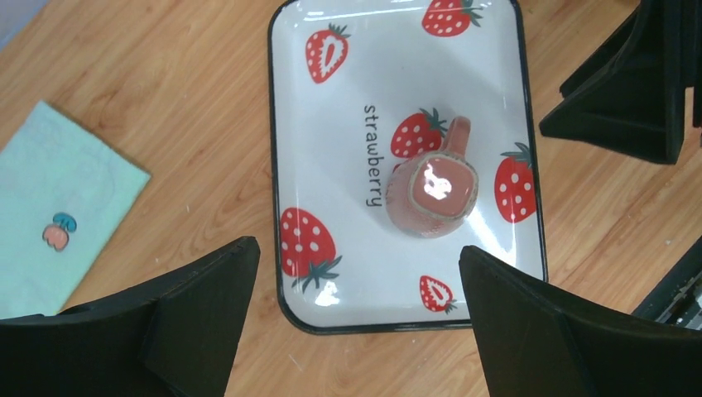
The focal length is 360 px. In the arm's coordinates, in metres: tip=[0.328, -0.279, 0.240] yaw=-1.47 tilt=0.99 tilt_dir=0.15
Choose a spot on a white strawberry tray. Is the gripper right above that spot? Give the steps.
White strawberry tray: at (383, 68)
Where the gripper would land: (373, 245)
Gap right in the picture ≈ 0.010 m
Gap up in the picture ≈ 0.189 m
Picture right, in the arm's axes = (cos(yaw), sin(yaw)) = (cos(-1.47), sin(-1.47)) = (0.101, -0.995)
Picture up, in the arm's axes = (-sin(yaw), cos(yaw)) = (0.995, 0.101)
Move = gap right * picture right + gap up * picture up = 0.010 * (0.101, -0.995) + 0.189 * (0.995, 0.101) = (0.189, 0.009) m
New position = tip + move = (0.328, -0.279) + (0.189, 0.009) = (0.517, -0.270) m
Distance to move = sqrt(0.189^2 + 0.009^2) = 0.189 m
Lined up (within 0.02 m)? 0.189 >= 0.02, so no
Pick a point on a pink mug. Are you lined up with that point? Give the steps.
Pink mug: at (432, 186)
Where the gripper would land: (373, 245)
Gap right in the picture ≈ 0.048 m
Gap up in the picture ≈ 0.044 m
Picture right, in the arm's axes = (cos(yaw), sin(yaw)) = (cos(-1.47), sin(-1.47)) = (0.101, -0.995)
Picture up, in the arm's axes = (-sin(yaw), cos(yaw)) = (0.995, 0.101)
Move = gap right * picture right + gap up * picture up = 0.048 * (0.101, -0.995) + 0.044 * (0.995, 0.101) = (0.049, -0.043) m
New position = tip + move = (0.328, -0.279) + (0.049, -0.043) = (0.377, -0.322) m
Distance to move = sqrt(0.049^2 + (-0.043)^2) = 0.065 m
Lined up (within 0.02 m)? 0.065 >= 0.02, so no
